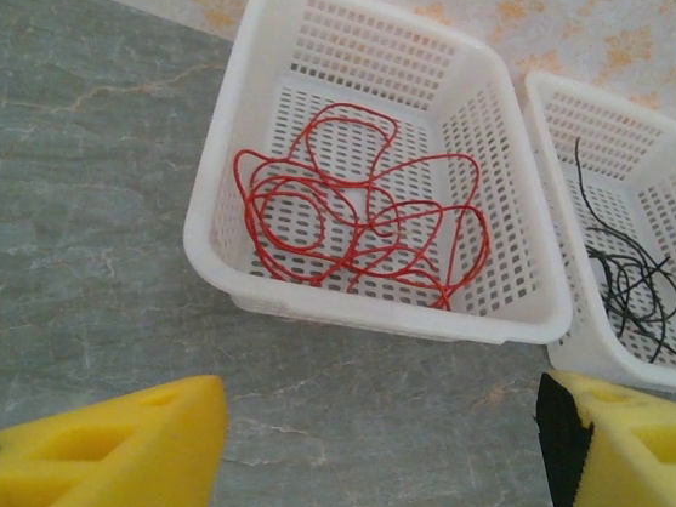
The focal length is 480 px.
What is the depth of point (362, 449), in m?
0.333
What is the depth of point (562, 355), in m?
0.409
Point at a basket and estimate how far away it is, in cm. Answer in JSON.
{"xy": [318, 44], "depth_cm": 49.7}
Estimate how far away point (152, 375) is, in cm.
31.1
